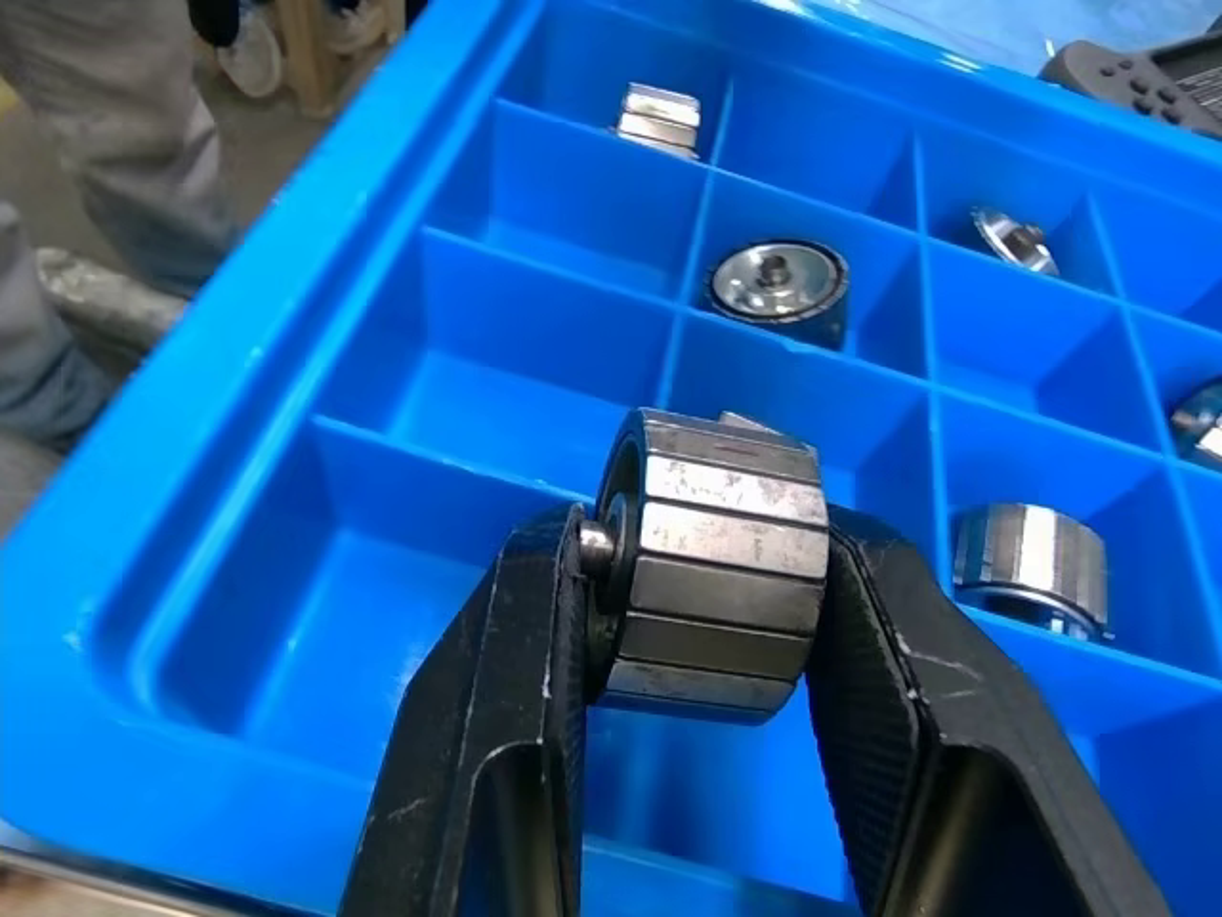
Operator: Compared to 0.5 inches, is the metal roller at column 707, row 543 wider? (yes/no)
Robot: yes
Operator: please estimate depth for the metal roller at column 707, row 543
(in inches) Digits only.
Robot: 3
